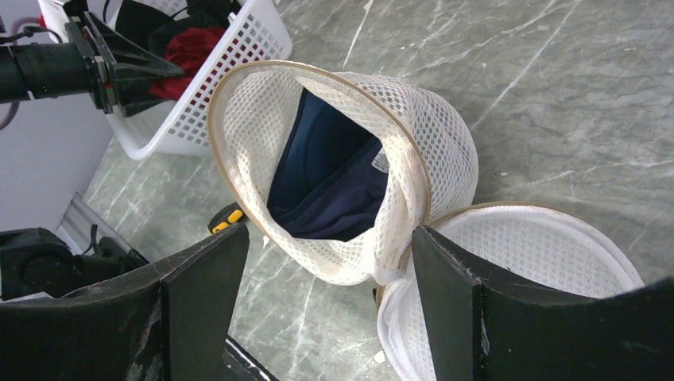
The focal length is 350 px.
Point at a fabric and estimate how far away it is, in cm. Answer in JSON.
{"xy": [192, 44], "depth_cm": 45.5}
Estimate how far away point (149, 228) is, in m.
0.52
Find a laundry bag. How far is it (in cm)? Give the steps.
Position in the image: (273, 94)
Edge pixels: (216, 158), (472, 197)
Size in the image = √((472 - 216)² + (197 - 158)²) = 259 px
Physical size ≈ 20.1 cm
Distance from the camera = focal length × physical size / size in the image = 350 × 20.1 / 259 = 27.2 cm
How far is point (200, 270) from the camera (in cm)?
10.0
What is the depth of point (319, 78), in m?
0.22
